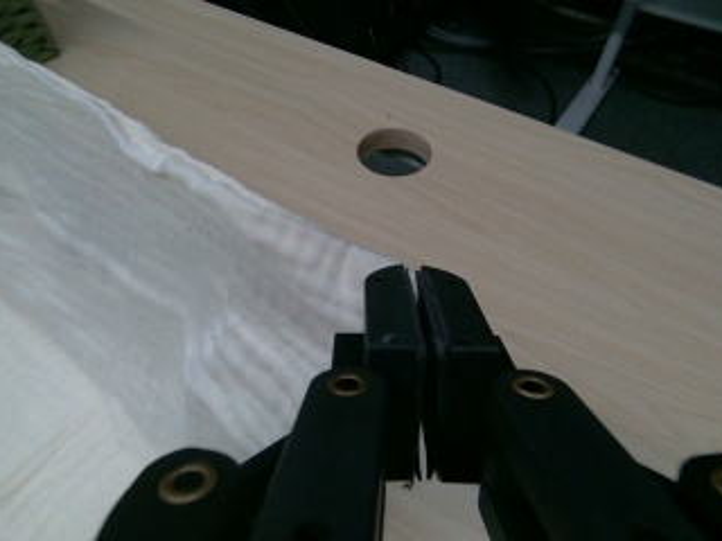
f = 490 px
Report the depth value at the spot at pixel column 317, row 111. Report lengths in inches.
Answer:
13.7 in
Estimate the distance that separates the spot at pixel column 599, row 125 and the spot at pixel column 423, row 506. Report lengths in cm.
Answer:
143.9 cm
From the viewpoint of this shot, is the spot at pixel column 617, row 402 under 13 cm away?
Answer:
No
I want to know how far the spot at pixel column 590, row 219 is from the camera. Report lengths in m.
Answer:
0.288 m
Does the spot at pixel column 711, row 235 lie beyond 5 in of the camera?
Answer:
Yes
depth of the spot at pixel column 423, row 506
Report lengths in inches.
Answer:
7.8 in
